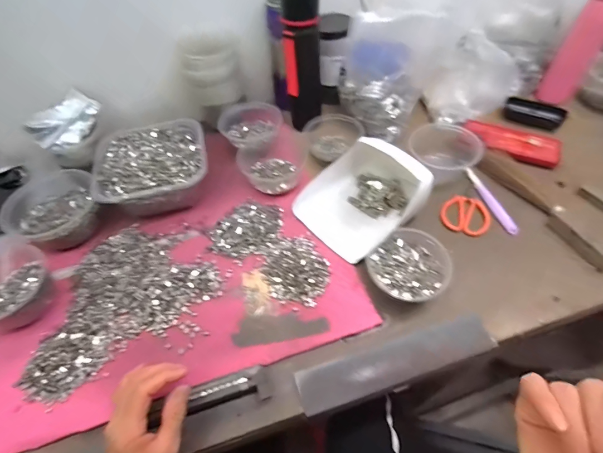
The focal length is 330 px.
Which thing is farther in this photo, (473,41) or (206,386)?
(473,41)

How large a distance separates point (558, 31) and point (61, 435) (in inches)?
40.49

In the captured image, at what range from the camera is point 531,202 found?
53.9 centimetres

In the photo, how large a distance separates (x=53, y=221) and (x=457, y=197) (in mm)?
637

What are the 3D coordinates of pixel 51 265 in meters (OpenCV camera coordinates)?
(-0.377, 0.059, 0.504)

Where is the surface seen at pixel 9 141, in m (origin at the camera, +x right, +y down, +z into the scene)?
(-0.516, -0.149, 0.589)

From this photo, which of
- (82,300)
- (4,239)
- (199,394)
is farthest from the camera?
(4,239)

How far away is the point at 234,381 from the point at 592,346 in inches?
46.06

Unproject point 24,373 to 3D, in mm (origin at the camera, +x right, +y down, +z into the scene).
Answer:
(-337, 179, 407)

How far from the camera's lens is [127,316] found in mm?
452

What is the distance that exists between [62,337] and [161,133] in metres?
0.345

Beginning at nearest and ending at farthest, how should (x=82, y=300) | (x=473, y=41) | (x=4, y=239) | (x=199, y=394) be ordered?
(x=199, y=394)
(x=82, y=300)
(x=4, y=239)
(x=473, y=41)

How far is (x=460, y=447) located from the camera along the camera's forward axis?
63.2cm

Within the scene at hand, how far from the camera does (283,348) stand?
0.420 m

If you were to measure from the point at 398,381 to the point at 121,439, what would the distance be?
297mm

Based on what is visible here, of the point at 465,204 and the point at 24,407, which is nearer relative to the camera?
the point at 24,407

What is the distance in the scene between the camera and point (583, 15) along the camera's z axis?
0.615m

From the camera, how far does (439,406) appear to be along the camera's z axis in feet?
2.810

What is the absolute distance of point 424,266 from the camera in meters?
0.453

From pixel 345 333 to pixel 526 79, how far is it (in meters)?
0.654

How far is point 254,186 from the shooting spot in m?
0.563

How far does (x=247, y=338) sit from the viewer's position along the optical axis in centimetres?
42.8

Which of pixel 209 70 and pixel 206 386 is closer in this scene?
pixel 206 386
